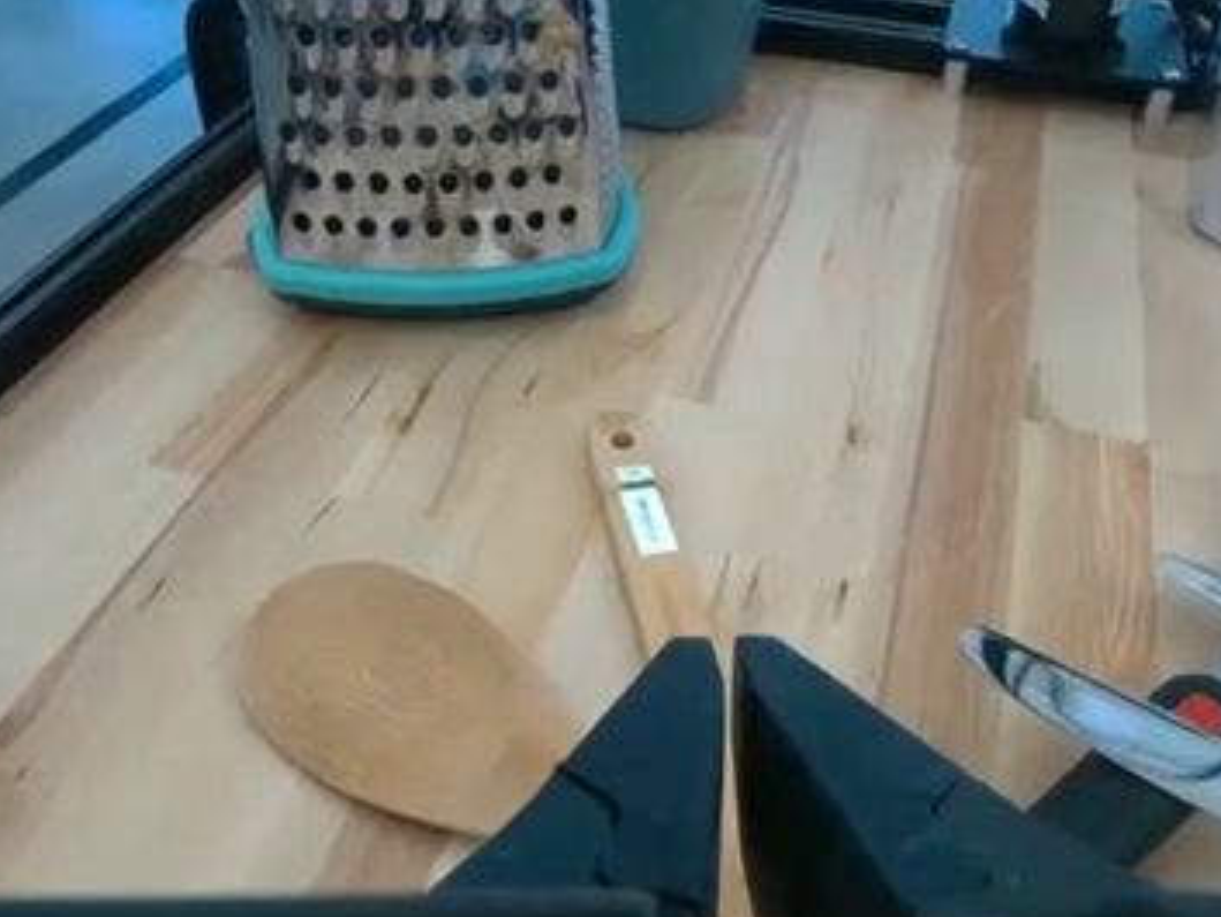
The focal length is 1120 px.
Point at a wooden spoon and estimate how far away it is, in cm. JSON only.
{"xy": [396, 693], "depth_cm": 30.2}
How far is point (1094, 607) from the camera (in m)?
0.343
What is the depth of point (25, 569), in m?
0.346
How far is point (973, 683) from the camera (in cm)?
32.1
